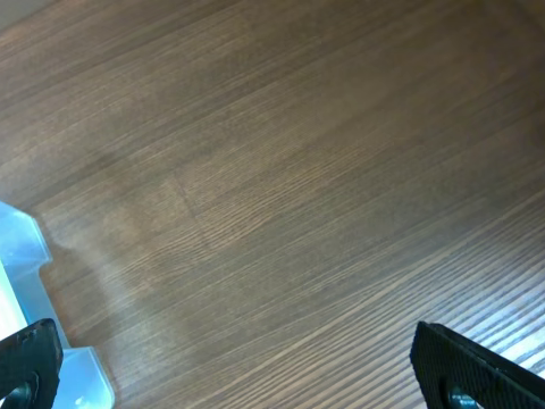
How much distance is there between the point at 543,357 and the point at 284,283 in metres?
0.255

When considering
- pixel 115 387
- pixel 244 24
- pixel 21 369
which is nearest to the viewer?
pixel 21 369

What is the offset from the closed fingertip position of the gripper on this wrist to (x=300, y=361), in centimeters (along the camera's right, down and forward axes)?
(3.4, 12.1, 27.2)

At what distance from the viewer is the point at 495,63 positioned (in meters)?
0.435

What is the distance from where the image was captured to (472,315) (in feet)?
1.237

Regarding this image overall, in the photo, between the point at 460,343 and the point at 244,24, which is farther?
the point at 244,24

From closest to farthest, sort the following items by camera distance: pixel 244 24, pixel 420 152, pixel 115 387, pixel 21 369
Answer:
1. pixel 21 369
2. pixel 115 387
3. pixel 420 152
4. pixel 244 24

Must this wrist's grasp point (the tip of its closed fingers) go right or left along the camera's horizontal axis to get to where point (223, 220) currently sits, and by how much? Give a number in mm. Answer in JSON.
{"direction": "left", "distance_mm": 46}

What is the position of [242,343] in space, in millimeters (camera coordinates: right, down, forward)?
(-31, 140, 369)

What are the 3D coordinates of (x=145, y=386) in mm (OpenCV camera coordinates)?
(-127, 182, 359)

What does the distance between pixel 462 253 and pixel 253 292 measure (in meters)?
0.217

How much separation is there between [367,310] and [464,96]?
0.262m

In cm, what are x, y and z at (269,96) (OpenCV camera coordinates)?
(-0.4, -12.5, 42.6)

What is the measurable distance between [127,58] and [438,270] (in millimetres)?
426

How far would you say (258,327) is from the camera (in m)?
0.372

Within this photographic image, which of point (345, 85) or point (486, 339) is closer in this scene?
point (486, 339)

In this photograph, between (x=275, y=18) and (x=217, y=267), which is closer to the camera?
(x=217, y=267)

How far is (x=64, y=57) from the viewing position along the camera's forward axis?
0.435m

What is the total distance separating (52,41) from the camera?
43.9 centimetres

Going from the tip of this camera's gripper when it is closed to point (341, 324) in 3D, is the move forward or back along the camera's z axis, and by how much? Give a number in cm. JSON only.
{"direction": "forward", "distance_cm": 27.9}

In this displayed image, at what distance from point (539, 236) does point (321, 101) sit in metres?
0.265

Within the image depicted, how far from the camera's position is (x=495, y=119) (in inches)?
16.54

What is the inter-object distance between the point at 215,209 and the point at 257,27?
229 mm

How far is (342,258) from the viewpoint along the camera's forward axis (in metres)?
0.388

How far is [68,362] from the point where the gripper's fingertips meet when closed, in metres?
0.304

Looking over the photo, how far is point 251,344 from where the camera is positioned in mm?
369

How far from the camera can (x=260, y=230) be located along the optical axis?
0.393 metres
